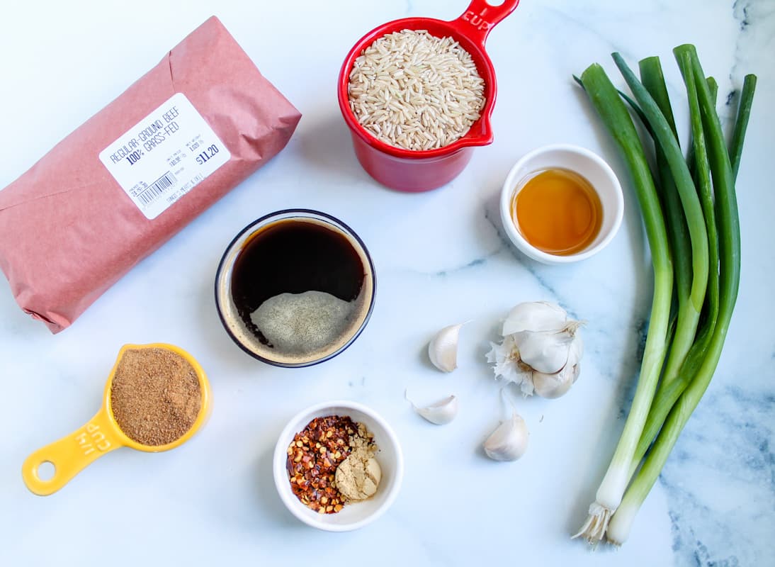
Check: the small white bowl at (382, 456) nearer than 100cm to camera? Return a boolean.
True
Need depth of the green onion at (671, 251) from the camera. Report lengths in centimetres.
61.6cm
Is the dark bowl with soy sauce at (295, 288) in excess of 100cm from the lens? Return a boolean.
False
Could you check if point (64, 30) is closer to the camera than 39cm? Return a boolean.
False
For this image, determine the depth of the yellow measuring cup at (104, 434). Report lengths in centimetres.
57.7cm
